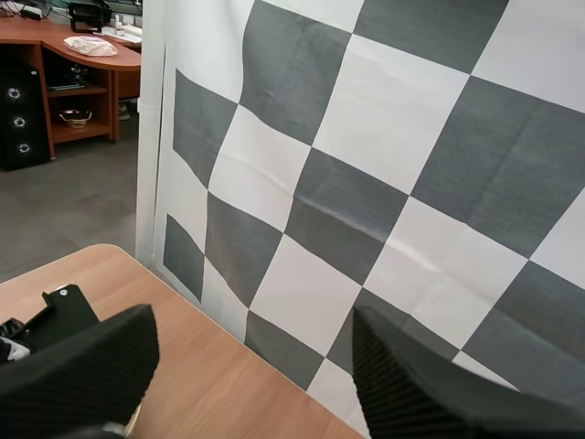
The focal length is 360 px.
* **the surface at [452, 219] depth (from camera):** 438 mm.
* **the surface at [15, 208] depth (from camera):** 1757 mm.
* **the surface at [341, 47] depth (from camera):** 449 mm.
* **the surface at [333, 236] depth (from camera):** 534 mm.
